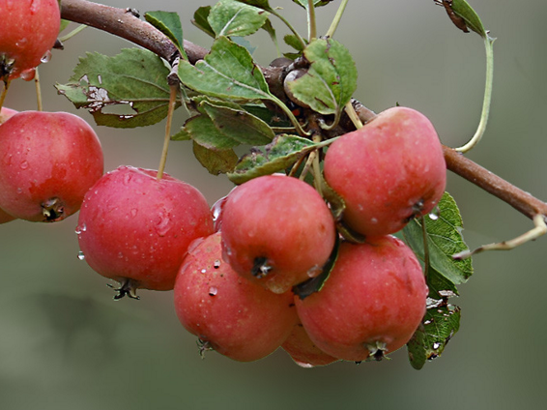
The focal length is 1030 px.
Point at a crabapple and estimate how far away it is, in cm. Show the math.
Position in the image: (140, 227)
Edge pixels: (82, 253), (205, 199)
Span in the image = √((205 − 82)² + (253 − 199)²) = 134 px
True span ≈ 3.6 cm
Distance from the camera = focal length × true span / span in the image = 1030 × 3.6 / 134 = 27.7 cm
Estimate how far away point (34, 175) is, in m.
0.283
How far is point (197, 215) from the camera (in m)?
0.278
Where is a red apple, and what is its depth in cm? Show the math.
Position in the image: (388, 171)
Edge pixels: (348, 225), (426, 118)
Span in the image = √((426 − 348)² + (225 − 118)²) = 132 px
True span ≈ 3.1 cm
Distance from the camera = focal length × true span / span in the image = 1030 × 3.1 / 132 = 24.2 cm
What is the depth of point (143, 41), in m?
0.295
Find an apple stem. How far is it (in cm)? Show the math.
Position in the image: (485, 97)
Edge pixels: (471, 149), (494, 39)
Span in the image = √((494 − 471)² + (149 − 39)²) = 112 px
True span ≈ 3.1 cm
Distance from the camera = focal length × true span / span in the image = 1030 × 3.1 / 112 = 28.5 cm
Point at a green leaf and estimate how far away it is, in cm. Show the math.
Position in the image: (120, 88)
Edge pixels: (57, 84), (168, 92)
Span in the image = √((168 − 57)² + (92 − 84)²) = 111 px
True span ≈ 3.3 cm
Distance from the camera = focal length × true span / span in the image = 1030 × 3.3 / 111 = 30.6 cm
